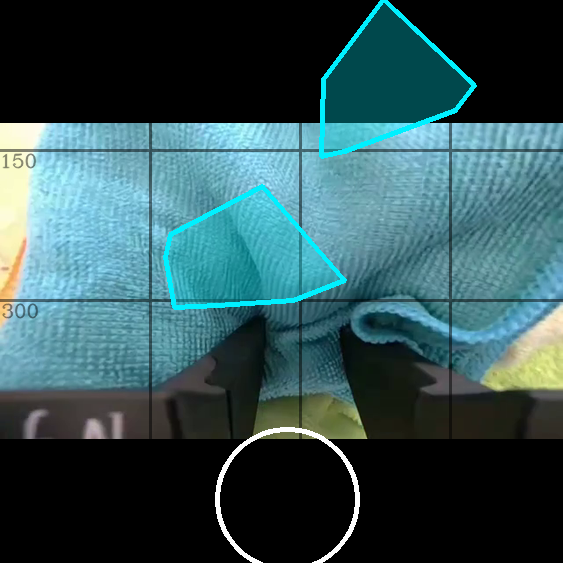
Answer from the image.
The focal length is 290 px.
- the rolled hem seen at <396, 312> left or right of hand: right
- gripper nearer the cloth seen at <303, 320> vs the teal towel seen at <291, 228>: the cloth
